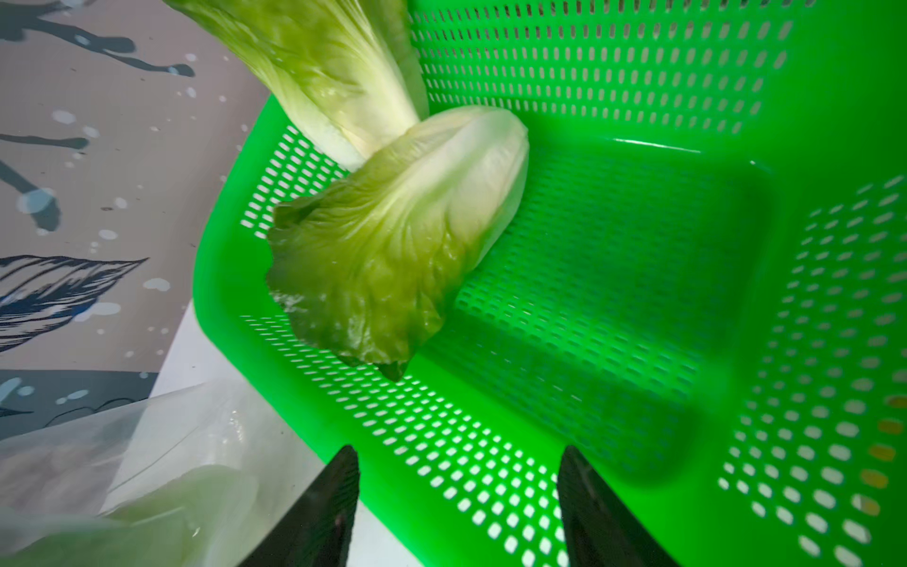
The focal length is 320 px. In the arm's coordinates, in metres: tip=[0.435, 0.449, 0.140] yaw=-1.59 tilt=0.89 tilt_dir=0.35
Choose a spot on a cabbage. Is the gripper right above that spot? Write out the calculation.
Cabbage: pixel (379, 244)
Spot straight below the gripper: (534, 432)
Offset right in the picture ~ -0.059 m
Offset up in the picture ~ 0.091 m
Picture right, in the arm's axes = (cos(yaw), sin(yaw)) = (cos(-1.59), sin(-1.59)) = (-0.019, -1.000)
Picture up, in the arm's axes = (-sin(yaw), cos(yaw)) = (1.000, -0.019)
Move = offset right * picture right + offset up * picture up = -0.059 * (-0.019, -1.000) + 0.091 * (1.000, -0.019) = (0.092, 0.057) m
Target = tip + move = (0.435, 0.449) + (0.092, 0.057) = (0.527, 0.506) m
Length of the move = sqrt(0.092**2 + 0.057**2) = 0.108 m
Lined up (within 0.02 m)? 0.108 >= 0.02, so no
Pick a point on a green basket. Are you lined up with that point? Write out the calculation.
Green basket: pixel (675, 327)
Spot straight below the gripper: (534, 432)
Offset right in the picture ~ 0.084 m
Offset up in the picture ~ 0.056 m
Picture right, in the arm's axes = (cos(yaw), sin(yaw)) = (cos(-1.59), sin(-1.59)) = (-0.019, -1.000)
Picture up, in the arm's axes = (-sin(yaw), cos(yaw)) = (1.000, -0.019)
Move = offset right * picture right + offset up * picture up = 0.084 * (-0.019, -1.000) + 0.056 * (1.000, -0.019) = (0.054, -0.085) m
Target = tip + move = (0.435, 0.449) + (0.054, -0.085) = (0.489, 0.364) m
Length of the move = sqrt(0.054**2 + (-0.085)**2) = 0.101 m
Lined up (within 0.02 m)? 0.101 >= 0.02, so no
